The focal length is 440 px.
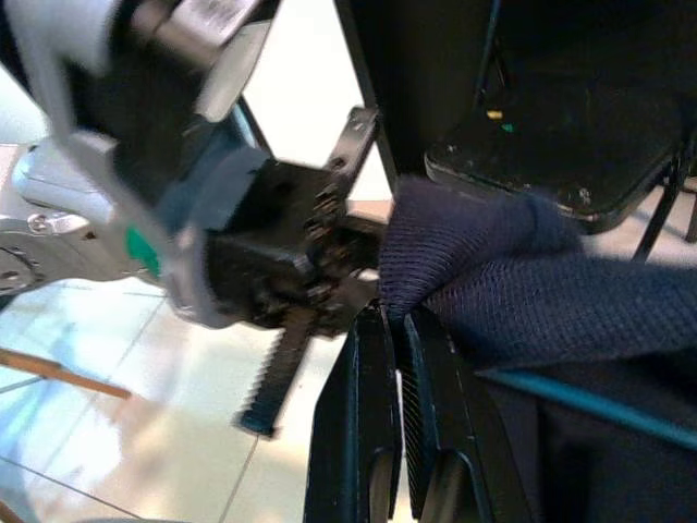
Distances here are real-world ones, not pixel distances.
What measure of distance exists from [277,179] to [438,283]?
2.83 inches

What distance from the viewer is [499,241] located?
107 mm

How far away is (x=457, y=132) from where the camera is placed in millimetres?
827

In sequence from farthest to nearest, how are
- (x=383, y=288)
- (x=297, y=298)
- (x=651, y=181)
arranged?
(x=651, y=181), (x=297, y=298), (x=383, y=288)

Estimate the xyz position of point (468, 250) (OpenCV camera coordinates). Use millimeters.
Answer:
(28, -1, 102)

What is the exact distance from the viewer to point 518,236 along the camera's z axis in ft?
0.364

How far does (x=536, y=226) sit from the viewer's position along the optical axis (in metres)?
0.114

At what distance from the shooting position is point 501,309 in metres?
0.095

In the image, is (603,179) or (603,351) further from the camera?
(603,179)

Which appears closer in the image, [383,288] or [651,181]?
[383,288]

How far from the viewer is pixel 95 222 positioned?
17.2cm

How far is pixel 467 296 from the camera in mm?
97

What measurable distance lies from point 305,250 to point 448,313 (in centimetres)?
4.9

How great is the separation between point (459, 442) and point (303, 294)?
81 mm

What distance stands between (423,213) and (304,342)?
0.191ft

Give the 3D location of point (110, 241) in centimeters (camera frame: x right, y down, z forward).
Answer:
(-9.7, -0.5, 17.9)

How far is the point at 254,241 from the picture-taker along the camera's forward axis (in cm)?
13.1

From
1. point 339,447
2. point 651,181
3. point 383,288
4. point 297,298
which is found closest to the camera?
point 339,447

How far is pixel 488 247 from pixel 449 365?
0.036 metres

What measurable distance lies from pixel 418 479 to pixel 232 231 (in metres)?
0.089

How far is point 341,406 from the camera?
72 millimetres

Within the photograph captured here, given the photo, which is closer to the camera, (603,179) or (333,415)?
(333,415)

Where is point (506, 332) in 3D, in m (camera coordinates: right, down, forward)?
(0.034, 0.017, 0.093)
